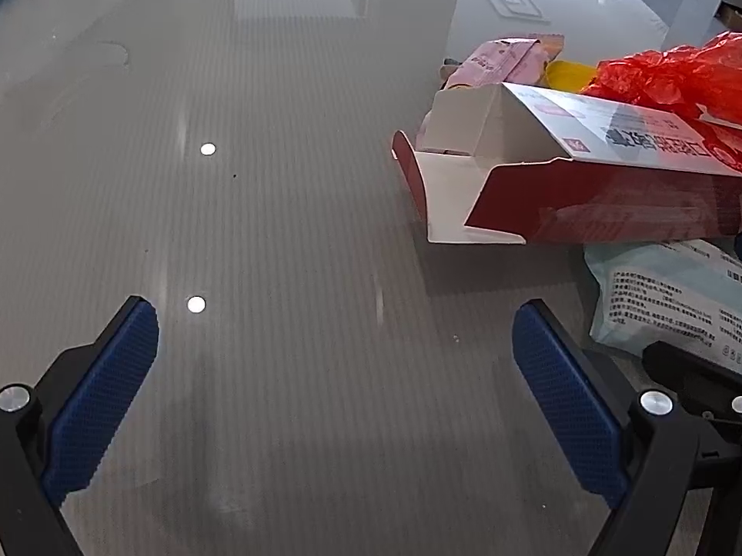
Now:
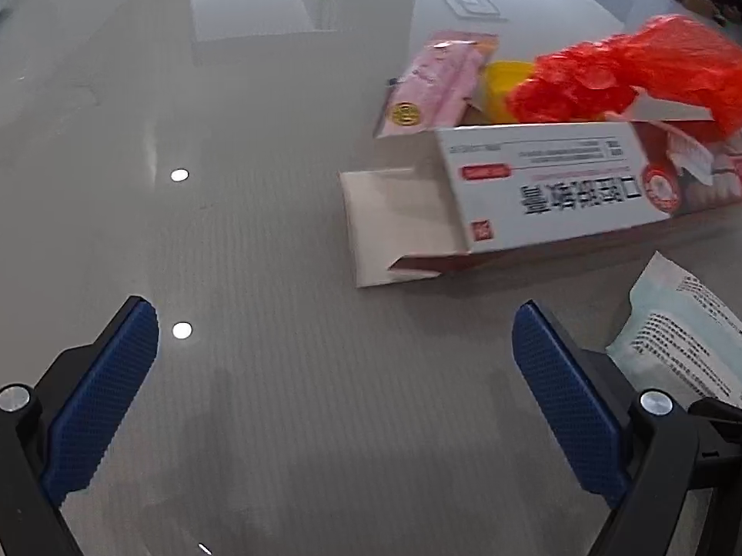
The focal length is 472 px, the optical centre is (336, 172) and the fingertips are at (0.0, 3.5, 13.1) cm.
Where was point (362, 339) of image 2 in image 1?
[383, 330]
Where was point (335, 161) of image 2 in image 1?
[369, 149]
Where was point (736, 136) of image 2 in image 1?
out of view
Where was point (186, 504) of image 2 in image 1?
[186, 490]
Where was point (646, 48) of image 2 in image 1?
[716, 65]
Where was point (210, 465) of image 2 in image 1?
[216, 450]
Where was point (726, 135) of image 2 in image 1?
out of view
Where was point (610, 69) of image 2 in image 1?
[676, 84]
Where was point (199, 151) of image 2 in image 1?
[229, 126]
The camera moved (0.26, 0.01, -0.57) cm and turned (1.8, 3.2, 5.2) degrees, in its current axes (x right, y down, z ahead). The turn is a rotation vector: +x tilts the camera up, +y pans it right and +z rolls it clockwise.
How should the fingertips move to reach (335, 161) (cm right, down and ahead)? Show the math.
Match in image 1: (369, 149)
Lens distortion: small
With the camera's turn undone = (369, 149) rotated by (-1.8, -3.2, -5.2) degrees = (341, 162)
Disparity in x = 341 − 335 = 6 px, too small to triangulate
Estimated depth ≈ 23.0 cm
Right of the camera = (x − centre x) × depth / focal length = (335 − 336) × 23.0 / 472 = 0.0 cm
Down from the camera = (y − centre y) × depth / focal length = (161 − 172) × 23.0 / 472 = -0.5 cm
Offset = (right, down, depth) − fingertips = (0.0, -0.5, 23.0) − (0.0, 3.5, 13.1) = (0.0, -4.0, 9.9) cm
Would closing now pinch that exact spot? no
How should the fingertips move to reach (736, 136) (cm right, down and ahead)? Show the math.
Match in image 1: out of view, so can't triangulate
Estimated depth ≈ 19.7 cm
Right of the camera ≈ 22.8 cm
Down from the camera ≈ -2.1 cm
Offset = (right, down, depth) − fingertips = (22.8, -2.1, 19.7) − (0.0, 3.5, 13.1) = (22.8, -5.6, 6.6) cm
Would closing now pinch that exact spot? no
